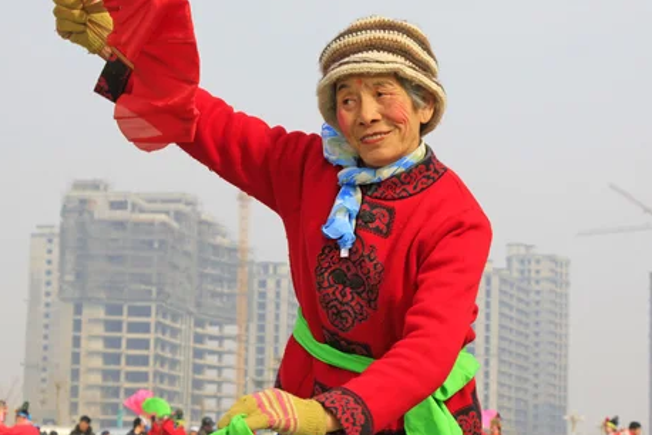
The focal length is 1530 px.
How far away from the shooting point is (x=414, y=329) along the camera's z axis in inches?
149

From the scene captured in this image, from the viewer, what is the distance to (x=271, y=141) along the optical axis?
14.3 feet

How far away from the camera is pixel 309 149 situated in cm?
430

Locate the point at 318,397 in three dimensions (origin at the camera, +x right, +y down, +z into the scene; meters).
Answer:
(-0.02, 0.42, 3.59)

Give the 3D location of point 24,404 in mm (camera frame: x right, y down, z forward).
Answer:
(-4313, 2682, 21993)

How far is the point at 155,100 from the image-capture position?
4.05m

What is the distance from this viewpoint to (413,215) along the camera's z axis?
4024mm

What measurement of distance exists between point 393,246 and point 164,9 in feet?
2.79

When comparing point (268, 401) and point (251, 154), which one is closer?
point (268, 401)

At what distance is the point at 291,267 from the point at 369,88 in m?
0.54

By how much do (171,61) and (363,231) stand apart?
67 cm

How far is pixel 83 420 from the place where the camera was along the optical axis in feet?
82.9

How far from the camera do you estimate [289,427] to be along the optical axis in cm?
345

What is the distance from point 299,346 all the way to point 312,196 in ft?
1.34

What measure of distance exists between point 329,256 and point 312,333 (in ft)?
0.76

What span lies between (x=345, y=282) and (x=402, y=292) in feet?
0.50

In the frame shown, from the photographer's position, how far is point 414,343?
3.75 metres

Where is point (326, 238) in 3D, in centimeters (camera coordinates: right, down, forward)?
(0, 5, 406)

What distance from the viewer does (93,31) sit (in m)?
3.95
